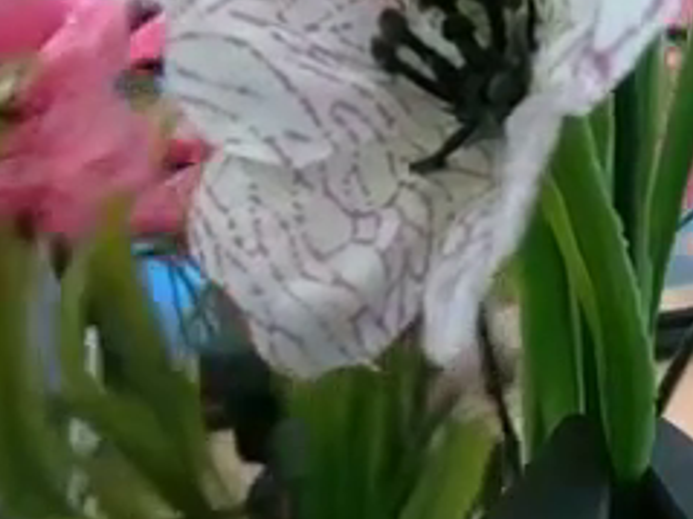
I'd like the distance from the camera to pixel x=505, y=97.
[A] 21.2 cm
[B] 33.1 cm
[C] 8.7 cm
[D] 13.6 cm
C
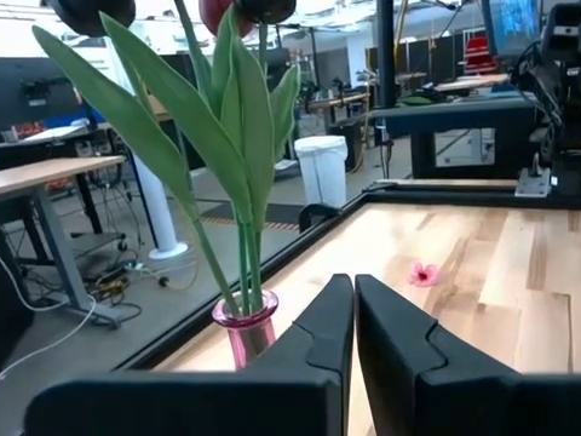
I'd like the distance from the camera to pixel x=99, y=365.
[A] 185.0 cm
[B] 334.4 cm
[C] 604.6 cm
A
